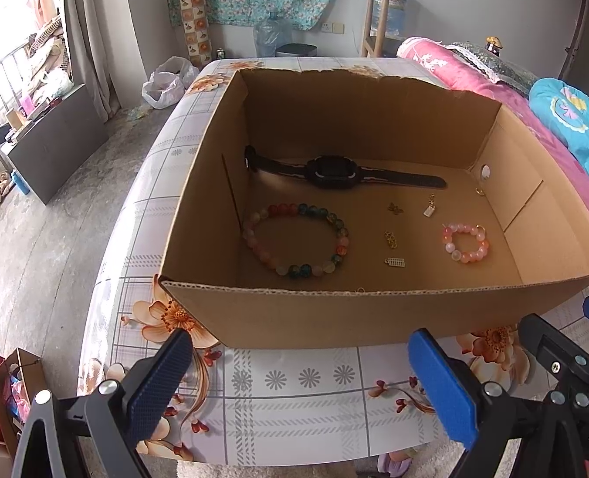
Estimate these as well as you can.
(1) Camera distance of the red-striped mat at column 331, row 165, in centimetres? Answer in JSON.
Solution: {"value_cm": null}
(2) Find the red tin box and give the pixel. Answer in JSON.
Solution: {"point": null}
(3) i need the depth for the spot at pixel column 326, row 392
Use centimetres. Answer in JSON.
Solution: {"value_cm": 16.8}
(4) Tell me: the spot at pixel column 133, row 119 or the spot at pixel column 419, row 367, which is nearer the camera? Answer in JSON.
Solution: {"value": "spot at pixel column 419, row 367"}
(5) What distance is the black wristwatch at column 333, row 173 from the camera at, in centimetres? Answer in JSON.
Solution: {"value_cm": 28.1}
